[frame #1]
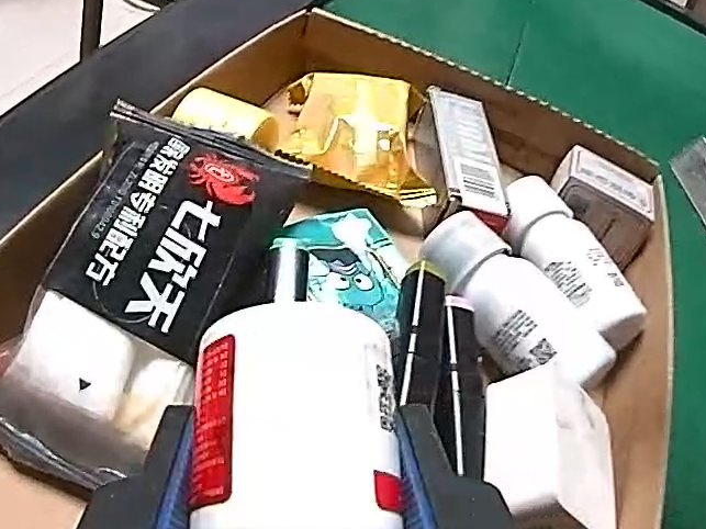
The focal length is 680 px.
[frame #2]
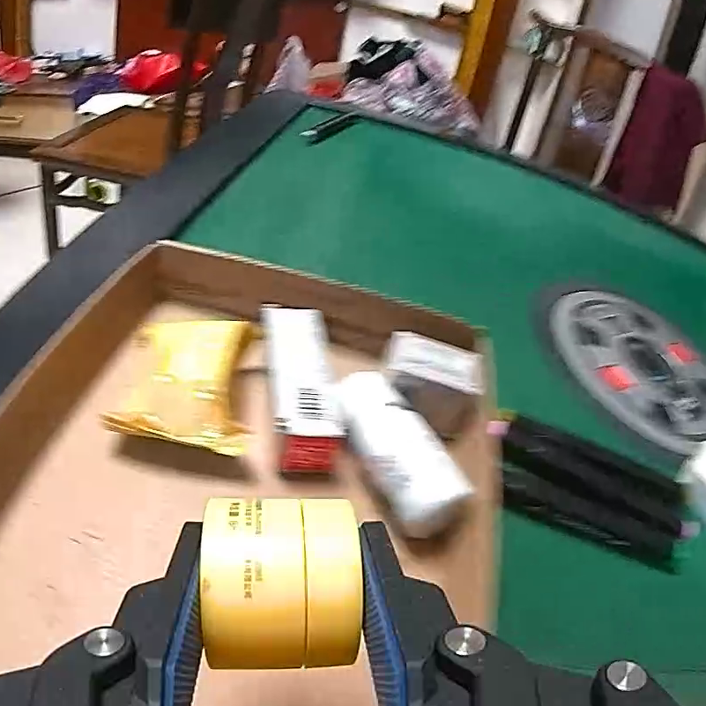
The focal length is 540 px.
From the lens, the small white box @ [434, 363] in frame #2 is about 0.27 meters away.
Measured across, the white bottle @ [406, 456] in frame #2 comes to 0.04 meters.
